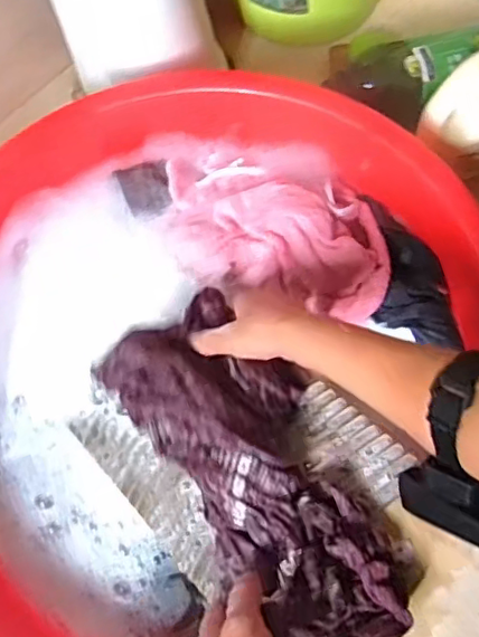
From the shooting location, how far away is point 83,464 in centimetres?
67.8

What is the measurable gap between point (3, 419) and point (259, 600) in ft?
1.08

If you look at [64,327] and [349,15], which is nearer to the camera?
[64,327]

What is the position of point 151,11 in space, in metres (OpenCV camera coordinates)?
(-0.094, -0.327, 0.674)

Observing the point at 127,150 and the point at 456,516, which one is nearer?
the point at 456,516

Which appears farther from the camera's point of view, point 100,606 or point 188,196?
point 188,196

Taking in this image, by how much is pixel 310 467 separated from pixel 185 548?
12.3cm

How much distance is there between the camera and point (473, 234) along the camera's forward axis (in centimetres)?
59.4

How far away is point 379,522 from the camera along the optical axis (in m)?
0.54

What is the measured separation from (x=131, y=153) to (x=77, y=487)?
34.6 centimetres

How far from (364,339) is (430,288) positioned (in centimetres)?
21.2

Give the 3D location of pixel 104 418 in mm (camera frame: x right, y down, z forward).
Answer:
(-129, 93, 666)

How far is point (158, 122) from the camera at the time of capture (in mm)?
712

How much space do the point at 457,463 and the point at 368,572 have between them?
0.15m

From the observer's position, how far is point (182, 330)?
23.76 inches

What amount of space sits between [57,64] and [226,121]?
0.30 meters

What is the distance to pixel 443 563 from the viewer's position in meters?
0.51

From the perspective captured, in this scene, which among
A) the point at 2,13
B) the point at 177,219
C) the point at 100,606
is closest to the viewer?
the point at 100,606

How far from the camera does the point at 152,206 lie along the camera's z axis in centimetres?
71.6

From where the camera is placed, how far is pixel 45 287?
27.87 inches

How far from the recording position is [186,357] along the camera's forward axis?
579 mm

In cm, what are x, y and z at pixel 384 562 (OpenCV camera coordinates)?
(10.5, 17.3, 50.1)

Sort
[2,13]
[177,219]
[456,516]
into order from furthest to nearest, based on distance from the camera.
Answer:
1. [2,13]
2. [177,219]
3. [456,516]
